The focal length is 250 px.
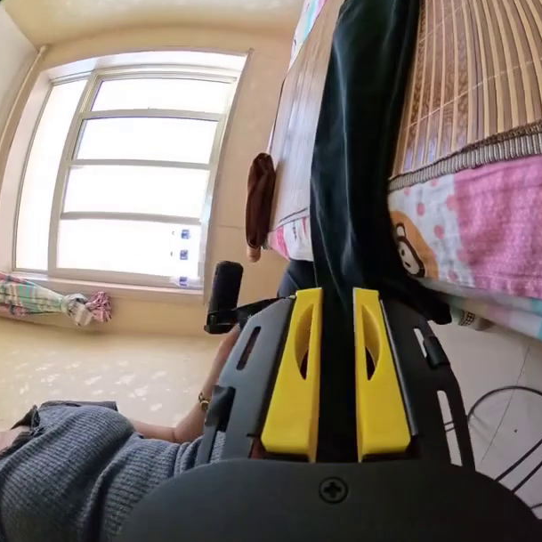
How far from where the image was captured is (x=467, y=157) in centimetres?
10.5

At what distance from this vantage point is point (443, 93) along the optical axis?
0.122 meters

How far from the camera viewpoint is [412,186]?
0.524 feet

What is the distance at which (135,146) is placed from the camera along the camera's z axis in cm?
168.3

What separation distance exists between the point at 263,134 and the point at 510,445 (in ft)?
6.633

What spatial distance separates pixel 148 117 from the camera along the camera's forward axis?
1645 mm

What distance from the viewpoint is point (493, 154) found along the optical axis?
86 mm

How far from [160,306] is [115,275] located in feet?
1.570

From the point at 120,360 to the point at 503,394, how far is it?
181.5 cm

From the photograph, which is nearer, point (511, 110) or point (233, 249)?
point (511, 110)

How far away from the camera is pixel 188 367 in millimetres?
1366

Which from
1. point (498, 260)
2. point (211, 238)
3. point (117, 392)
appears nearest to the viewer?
point (498, 260)

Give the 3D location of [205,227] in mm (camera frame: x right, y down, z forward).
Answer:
(-449, -293, 1682)

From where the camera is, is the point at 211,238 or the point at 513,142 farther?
the point at 211,238

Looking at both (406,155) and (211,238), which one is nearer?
(406,155)

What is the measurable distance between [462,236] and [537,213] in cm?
5.5

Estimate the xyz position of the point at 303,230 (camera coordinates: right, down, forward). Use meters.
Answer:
(0.059, -0.075, 0.460)

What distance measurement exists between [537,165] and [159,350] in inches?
69.48

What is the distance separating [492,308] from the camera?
0.143 metres

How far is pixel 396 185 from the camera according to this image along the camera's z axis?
179 millimetres

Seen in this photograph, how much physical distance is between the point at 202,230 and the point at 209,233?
8.5 cm

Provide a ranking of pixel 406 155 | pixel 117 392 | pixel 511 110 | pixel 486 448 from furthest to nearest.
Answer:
pixel 117 392 → pixel 486 448 → pixel 406 155 → pixel 511 110

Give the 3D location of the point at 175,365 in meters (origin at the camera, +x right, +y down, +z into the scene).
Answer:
(-0.577, 0.524, 1.367)
